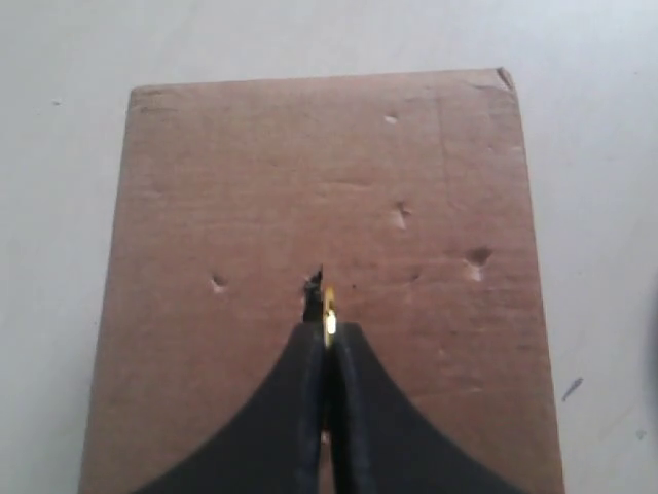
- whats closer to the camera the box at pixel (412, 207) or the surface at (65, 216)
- The box at pixel (412, 207)
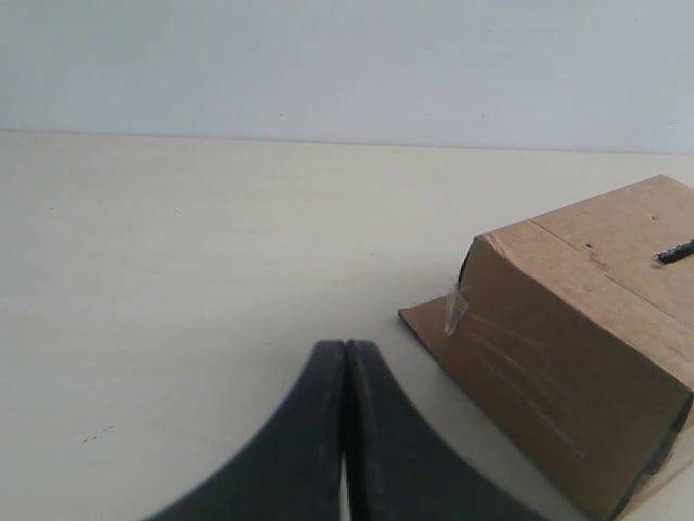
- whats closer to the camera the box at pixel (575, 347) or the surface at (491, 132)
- The box at pixel (575, 347)
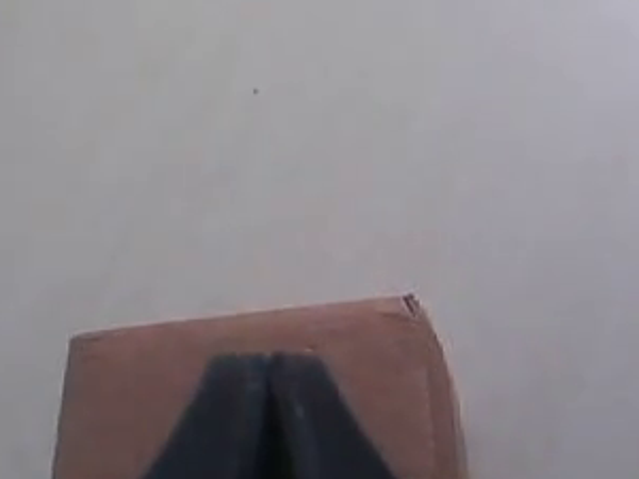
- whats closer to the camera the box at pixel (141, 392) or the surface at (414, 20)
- The box at pixel (141, 392)
